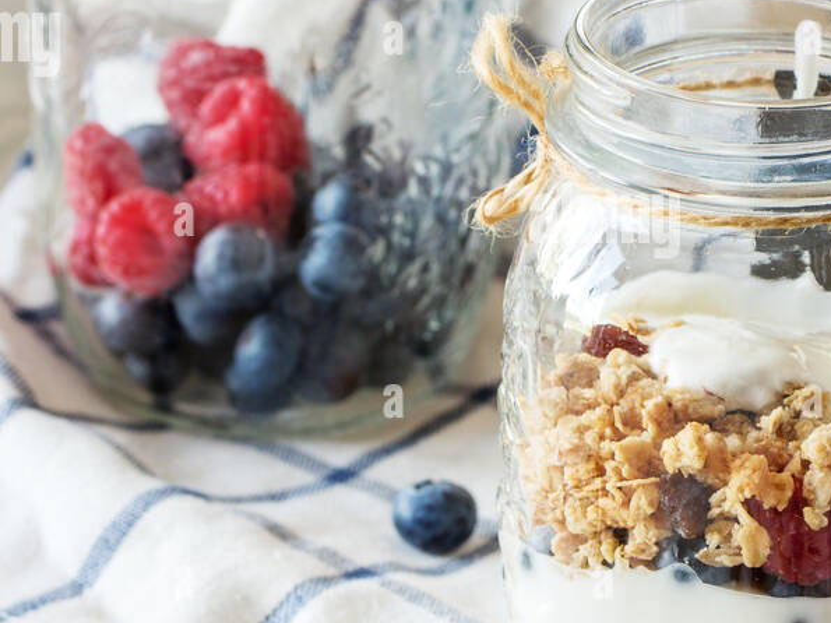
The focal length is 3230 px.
Let me know the depth of the glass jar with berries at (747,372). ~49.3 centimetres
What's the z-distance of the raspberry at (247,127) from the camera? ~59.3 centimetres
Estimate depth: the twine string at (543,157). ~52.3 centimetres
how far is the twine string at (543,157) from the glass jar with berries at (747,372) in real life ~5.5 centimetres
